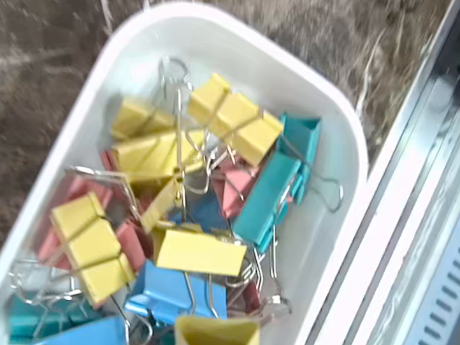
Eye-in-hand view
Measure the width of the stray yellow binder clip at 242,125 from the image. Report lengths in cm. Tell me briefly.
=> Around 2.6 centimeters across.
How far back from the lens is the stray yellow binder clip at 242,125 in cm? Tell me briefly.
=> Depth: 22.8 centimeters.
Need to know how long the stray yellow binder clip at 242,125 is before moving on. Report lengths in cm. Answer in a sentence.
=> I make the stray yellow binder clip at 242,125 about 5.0 centimeters.
